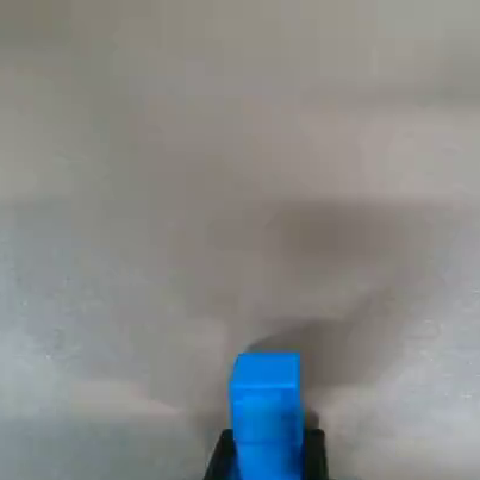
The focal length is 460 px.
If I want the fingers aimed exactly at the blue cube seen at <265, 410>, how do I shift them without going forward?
Translate 0.2 cm left and 2.4 cm up.
